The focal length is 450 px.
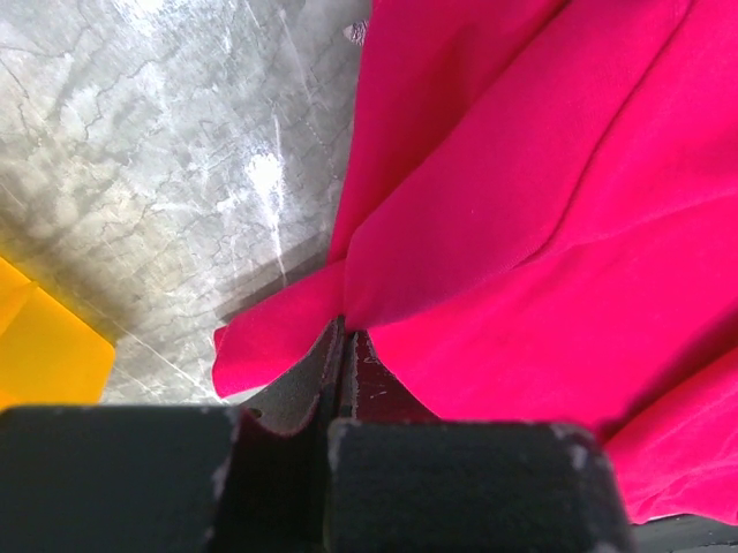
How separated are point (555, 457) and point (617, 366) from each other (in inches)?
8.92

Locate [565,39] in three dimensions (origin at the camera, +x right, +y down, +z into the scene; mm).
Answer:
(51, -62, 116)

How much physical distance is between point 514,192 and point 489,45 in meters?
0.04

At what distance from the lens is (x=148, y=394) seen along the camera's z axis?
219 millimetres

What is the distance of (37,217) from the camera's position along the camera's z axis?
5.95 inches

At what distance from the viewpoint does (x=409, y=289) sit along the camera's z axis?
0.472ft

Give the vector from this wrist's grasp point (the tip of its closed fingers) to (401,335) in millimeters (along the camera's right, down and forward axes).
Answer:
(20, 5, 34)

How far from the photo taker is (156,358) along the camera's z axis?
0.20 metres

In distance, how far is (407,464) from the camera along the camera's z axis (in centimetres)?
3.1

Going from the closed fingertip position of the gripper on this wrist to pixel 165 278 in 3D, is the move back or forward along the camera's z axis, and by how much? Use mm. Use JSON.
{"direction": "forward", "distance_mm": 23}

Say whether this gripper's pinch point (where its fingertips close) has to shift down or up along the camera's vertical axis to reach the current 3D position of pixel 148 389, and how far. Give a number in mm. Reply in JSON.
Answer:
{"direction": "down", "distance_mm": 36}

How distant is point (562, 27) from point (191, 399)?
0.706 feet

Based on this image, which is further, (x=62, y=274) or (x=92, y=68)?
(x=62, y=274)

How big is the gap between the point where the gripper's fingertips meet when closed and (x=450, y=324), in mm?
51

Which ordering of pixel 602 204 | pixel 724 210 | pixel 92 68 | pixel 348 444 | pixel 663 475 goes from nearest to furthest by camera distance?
pixel 348 444 → pixel 92 68 → pixel 602 204 → pixel 724 210 → pixel 663 475

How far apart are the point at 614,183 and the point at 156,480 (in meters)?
0.15

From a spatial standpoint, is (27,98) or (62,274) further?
(62,274)

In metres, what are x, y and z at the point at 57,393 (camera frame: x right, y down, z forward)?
(-0.105, 0.039, 0.152)

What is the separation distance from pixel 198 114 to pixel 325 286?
0.07m

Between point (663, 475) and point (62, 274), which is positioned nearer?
point (62, 274)

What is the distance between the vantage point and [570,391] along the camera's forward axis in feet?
0.77

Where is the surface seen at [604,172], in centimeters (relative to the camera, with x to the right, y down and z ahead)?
(7.2, -3.3, 13.7)

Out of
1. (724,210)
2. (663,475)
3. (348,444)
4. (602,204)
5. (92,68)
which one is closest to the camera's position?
(348,444)

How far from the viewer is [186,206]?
0.15m

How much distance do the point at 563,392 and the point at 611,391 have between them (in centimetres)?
2.8

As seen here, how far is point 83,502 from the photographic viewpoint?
3.0cm

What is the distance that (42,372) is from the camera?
0.15m
